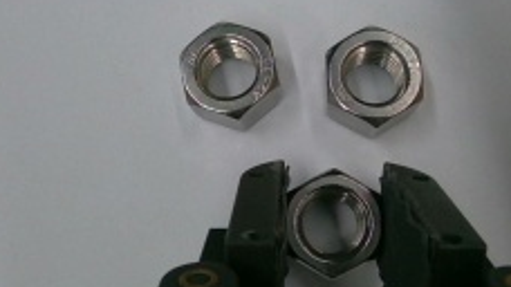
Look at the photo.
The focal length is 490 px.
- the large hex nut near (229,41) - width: 2.0 cm
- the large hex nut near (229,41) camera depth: 11.3 cm
